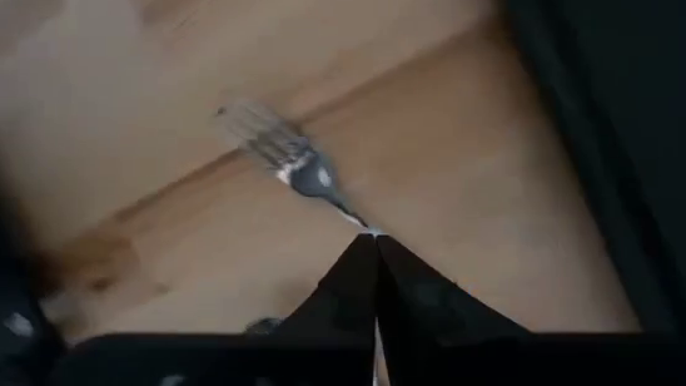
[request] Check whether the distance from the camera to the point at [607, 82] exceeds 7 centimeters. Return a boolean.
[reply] True
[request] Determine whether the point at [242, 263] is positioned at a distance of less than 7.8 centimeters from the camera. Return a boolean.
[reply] False
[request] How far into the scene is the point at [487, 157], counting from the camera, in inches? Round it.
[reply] The point at [487, 157] sits about 6 inches away.
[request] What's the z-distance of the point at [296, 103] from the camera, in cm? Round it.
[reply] Roughly 16 centimeters.
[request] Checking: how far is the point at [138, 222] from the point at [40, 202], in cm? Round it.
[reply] Around 5 centimeters.
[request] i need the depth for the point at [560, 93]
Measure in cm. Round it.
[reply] That's 14 centimeters.
